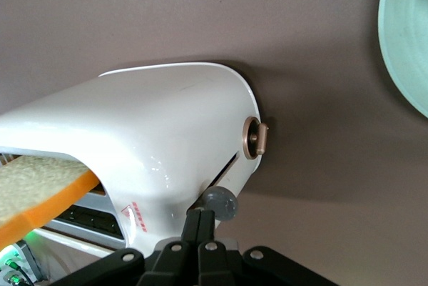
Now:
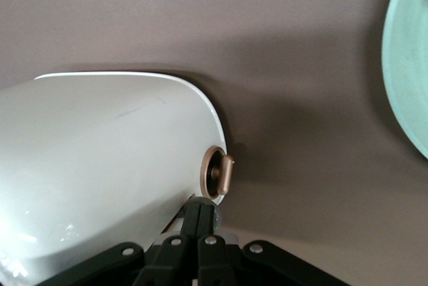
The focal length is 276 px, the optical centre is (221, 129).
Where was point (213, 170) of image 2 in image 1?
[251, 136]
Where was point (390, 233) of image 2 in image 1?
[401, 185]
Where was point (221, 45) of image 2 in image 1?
[251, 37]
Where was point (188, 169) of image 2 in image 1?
[231, 134]
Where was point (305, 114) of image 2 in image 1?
[322, 88]
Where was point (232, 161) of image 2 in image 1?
[266, 128]
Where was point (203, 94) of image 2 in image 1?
[240, 75]
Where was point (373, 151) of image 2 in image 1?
[381, 114]
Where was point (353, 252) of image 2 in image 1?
[370, 205]
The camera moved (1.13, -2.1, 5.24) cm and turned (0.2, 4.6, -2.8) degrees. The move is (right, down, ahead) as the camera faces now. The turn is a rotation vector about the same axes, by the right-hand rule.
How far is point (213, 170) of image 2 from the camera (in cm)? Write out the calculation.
Match in image 1: (251, 136)
Lens distortion: small
Corrected for the turn = (251, 136) rotated by (-0.2, -4.6, 2.8) degrees = (228, 138)
Parallax in y = 138 − 170 = -32 px
Pixels from centre = 138 − 129 = 9 px
Depth = (focal length × move down − pixels from centre × move ahead) / parallax = (276 × (-2.1) − 9 × 5.24) / (-32) = (-579.6 − 47.16) / (-32) = -626.76 / (-32) = 19.6 cm
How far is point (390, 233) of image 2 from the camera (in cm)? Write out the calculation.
Match in image 1: (401, 185)
Lens distortion: small
Corrected for the turn = (401, 185) rotated by (-0.2, -4.6, 2.8) degrees = (368, 191)
Parallax in y = 191 − 233 = -42 px
Pixels from centre = 191 − 129 = 62 px
Depth = (focal length × move down − pixels from centre × move ahead) / parallax = (276 × (-2.1) − 62 × 5.24) / (-42) = (-579.6 − 324.88) / (-42) = -904.48 / (-42) = 21.5 cm
